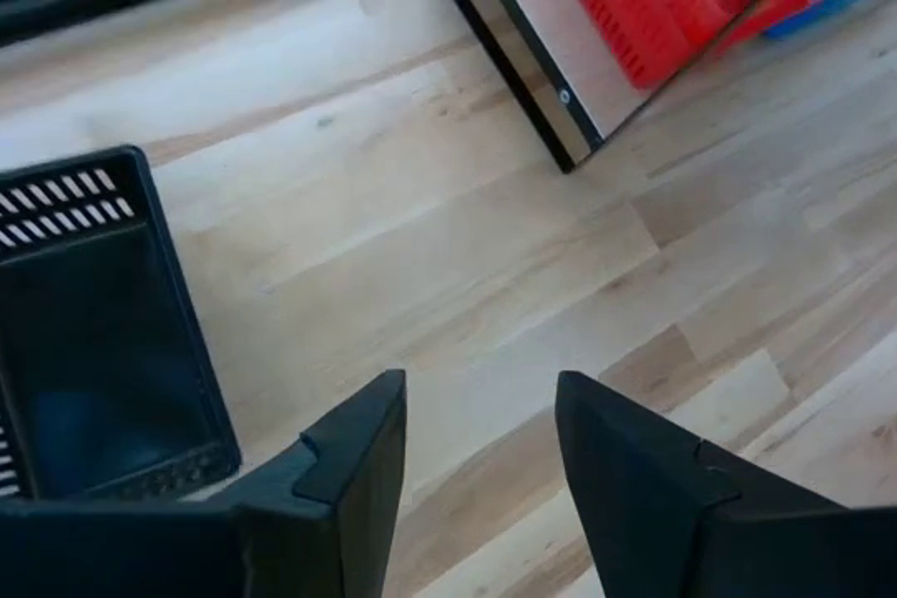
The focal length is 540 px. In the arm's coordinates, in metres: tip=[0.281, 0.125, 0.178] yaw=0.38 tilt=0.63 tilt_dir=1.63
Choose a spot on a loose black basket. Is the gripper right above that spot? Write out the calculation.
Loose black basket: at (57, 349)
Spot straight below the gripper: (385, 423)
Error right in the image ≈ -0.165 m
Error up in the image ≈ 0.036 m
Image right, in the arm's axes = (cos(yaw), sin(yaw)) = (cos(0.38), sin(0.38)) = (0.929, 0.371)
Image up, in the arm's axes = (-sin(yaw), cos(yaw)) = (-0.371, 0.929)
Move = error right × image right + error up × image up = -0.165 × (0.929, 0.371) + 0.036 × (-0.371, 0.929) = (-0.167, -0.028) m
Target = tip + move = (0.281, 0.125) + (-0.167, -0.028) = (0.114, 0.097) m
Distance to move = √((-0.167)² + (-0.028)²) = 0.169 m
Lined up (within 0.02 m)? 0.169 ≥ 0.02, so no
